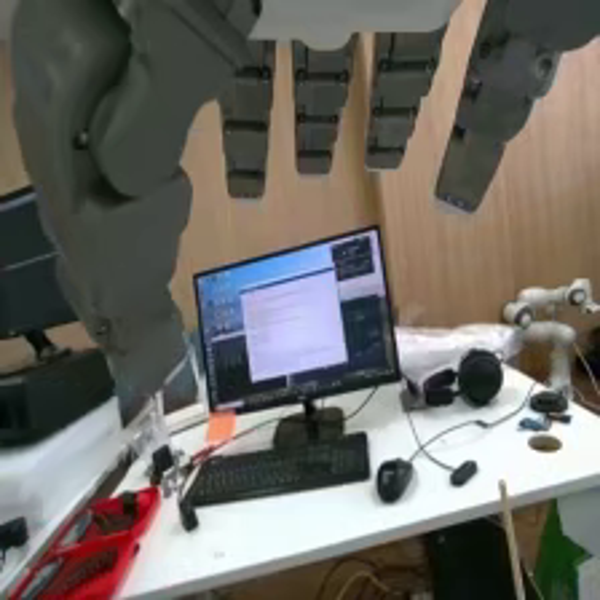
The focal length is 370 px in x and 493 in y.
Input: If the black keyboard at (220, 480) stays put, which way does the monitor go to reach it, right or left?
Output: left
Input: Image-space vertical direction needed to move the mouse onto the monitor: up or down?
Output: up
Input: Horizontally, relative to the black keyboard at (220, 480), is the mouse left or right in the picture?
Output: right
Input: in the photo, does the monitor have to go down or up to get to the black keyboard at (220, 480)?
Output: down
